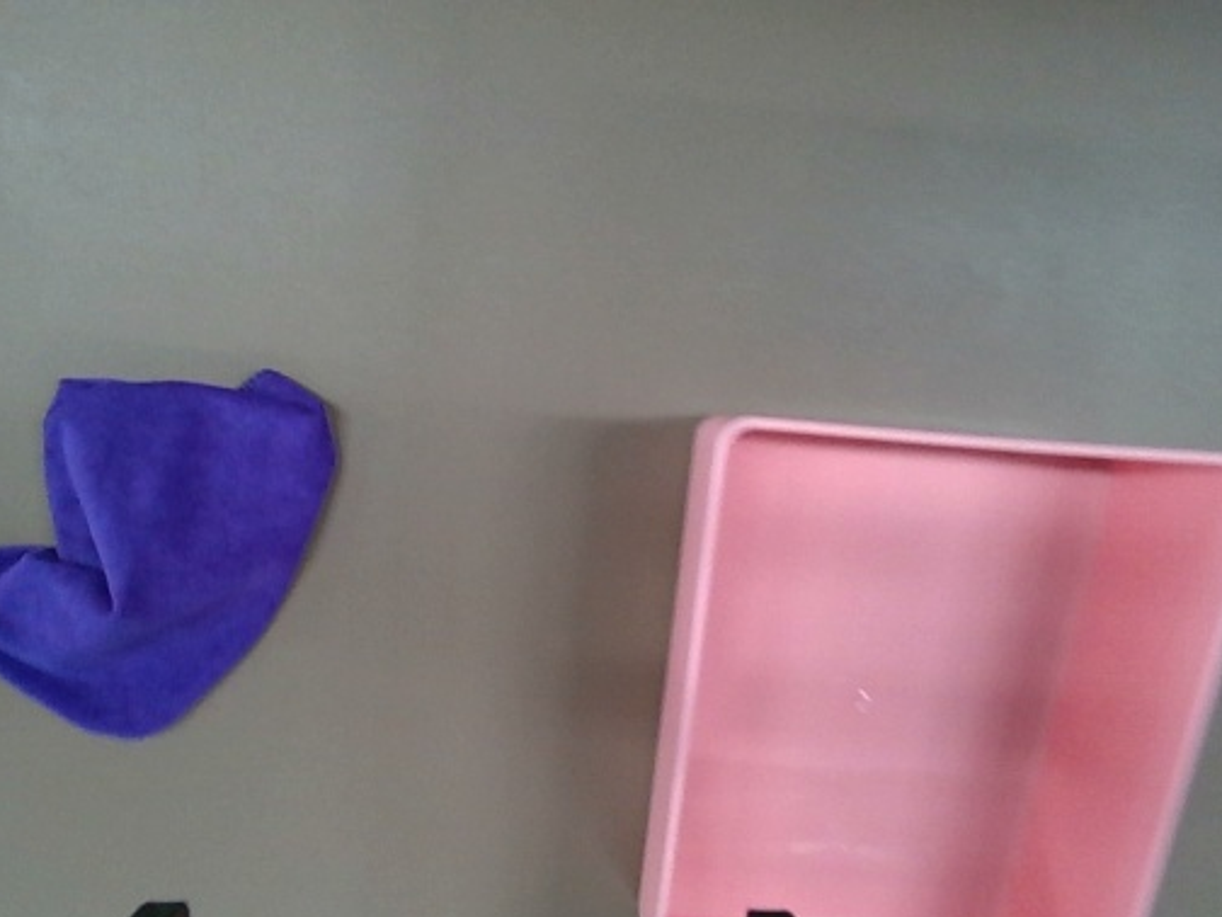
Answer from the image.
1. Which thirds line could the cloth located at <185, 486> reach without crossing the centre of the frame: left or right?
left
2. If the camera had to face away from the cloth located at <185, 486>, which way would it rotate, right or left?
right
